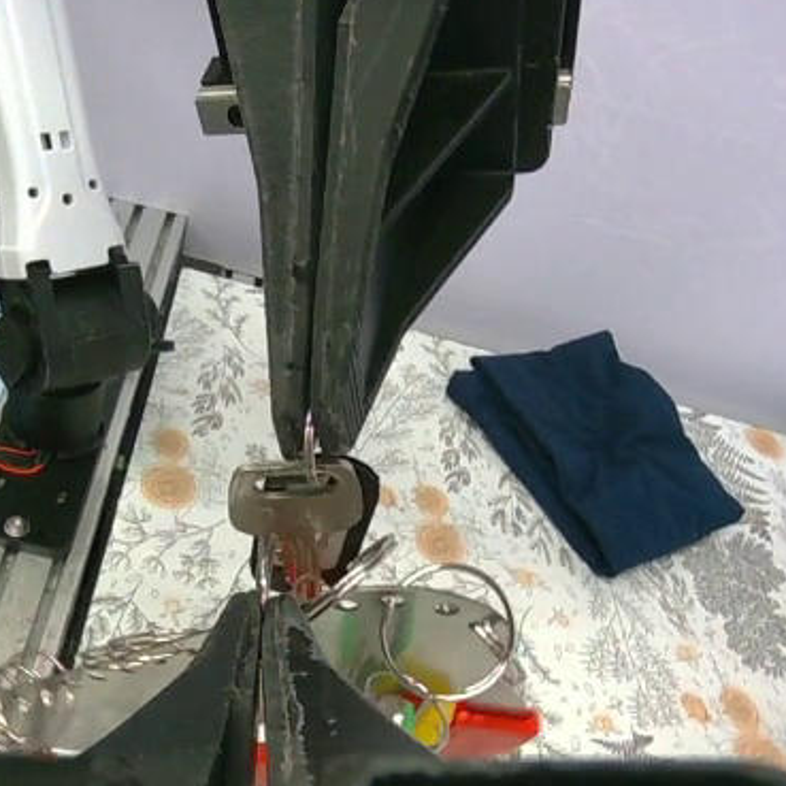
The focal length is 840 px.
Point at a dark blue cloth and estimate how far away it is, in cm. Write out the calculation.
Position in the image: (586, 429)
Edge pixels: (525, 355), (681, 546)
Span in the image = sqrt((681 - 525)^2 + (546 - 355)^2) = 247 px
True span: about 20.7 cm
Depth = focal length * true span / span in the image = 840 * 20.7 / 247 = 70.4 cm
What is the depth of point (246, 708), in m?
0.094
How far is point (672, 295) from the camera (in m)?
0.791
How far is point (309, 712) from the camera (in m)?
0.091
